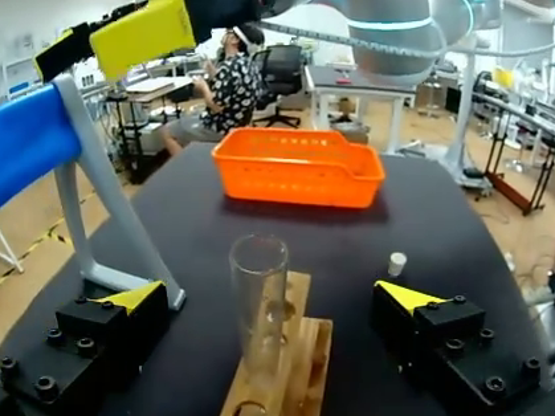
Depth to pixel (156,158), please. -> 242.7 cm.
Tell me how far into the scene pixel (358,294) sits, measured from the camera. -> 32.8 cm.
Is it pixel (117,45) or pixel (187,117) that's closer to the camera? -> Pixel (117,45).
